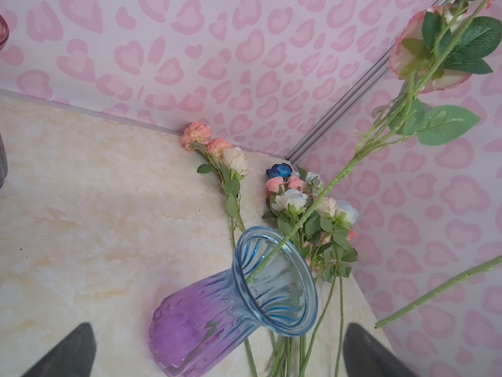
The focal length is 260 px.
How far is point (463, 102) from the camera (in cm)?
62.9
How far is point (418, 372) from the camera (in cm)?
66.1
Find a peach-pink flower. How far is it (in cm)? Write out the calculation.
Location: (199, 131)
Endpoints: (181, 143), (210, 127)
Size in the image = √((210 − 181)² + (143 − 127)²) = 33 px
True size ≈ 7.6 cm
Depth = focal length × true size / size in the image = 260 × 7.6 / 33 = 59.9 cm
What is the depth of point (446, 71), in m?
0.259
